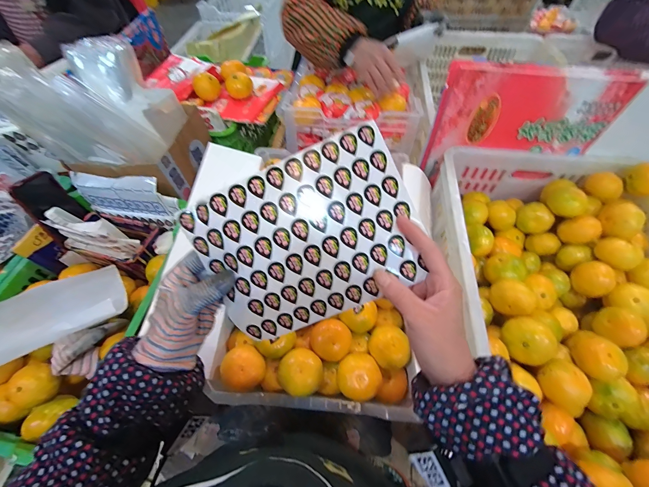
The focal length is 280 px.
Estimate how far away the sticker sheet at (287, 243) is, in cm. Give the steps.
Edges: (203, 266), (400, 175)
Physical size ≈ 22.7 cm
Size in the image = √((400 − 203)² + (266 − 175)²) = 217 px
Distance from the camera = focal length × physical size / size in the image = 280 × 22.7 / 217 = 29.3 cm
